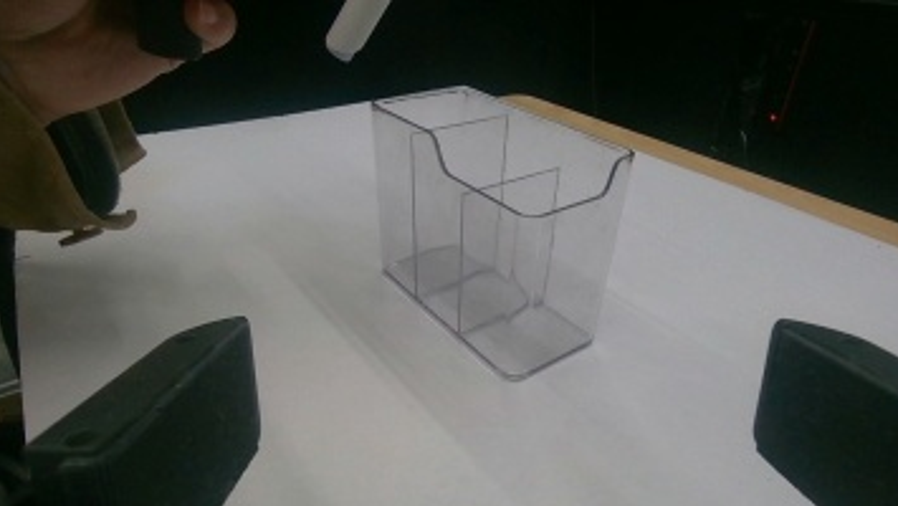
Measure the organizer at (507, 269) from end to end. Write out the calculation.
Actual size ≈ 12.4 cm
Endpoints: (460, 336), (508, 104)
Apparent size = sqrt((508 - 460)^2 + (336 - 104)^2) = 237 px
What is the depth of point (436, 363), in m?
0.27
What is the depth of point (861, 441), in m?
0.07
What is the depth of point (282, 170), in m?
0.48
